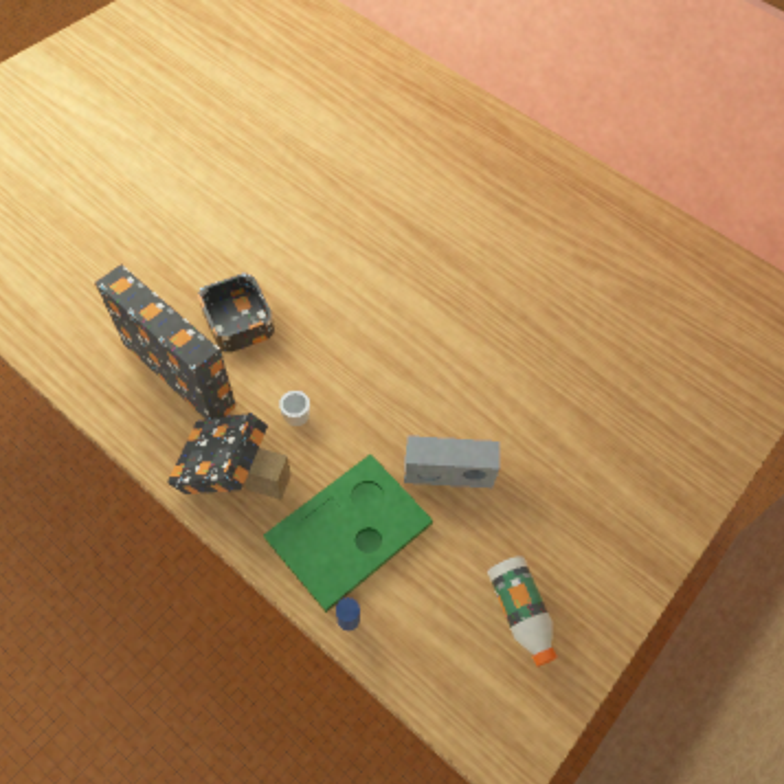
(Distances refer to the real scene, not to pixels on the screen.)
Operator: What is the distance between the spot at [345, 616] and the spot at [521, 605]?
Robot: 0.233 m.
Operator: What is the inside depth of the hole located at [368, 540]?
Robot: 0.014 m.
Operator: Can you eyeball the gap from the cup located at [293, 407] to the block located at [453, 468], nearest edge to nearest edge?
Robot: 0.160 m.
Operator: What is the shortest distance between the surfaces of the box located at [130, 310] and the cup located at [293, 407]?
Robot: 0.071 m.
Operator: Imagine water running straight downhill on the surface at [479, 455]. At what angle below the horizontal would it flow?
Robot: 2 degrees.
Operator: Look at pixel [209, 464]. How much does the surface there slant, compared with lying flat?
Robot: 39 degrees.
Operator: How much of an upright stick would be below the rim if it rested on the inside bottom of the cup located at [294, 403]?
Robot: 0.029 m.
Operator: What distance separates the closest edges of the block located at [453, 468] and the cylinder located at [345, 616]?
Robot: 0.201 m.
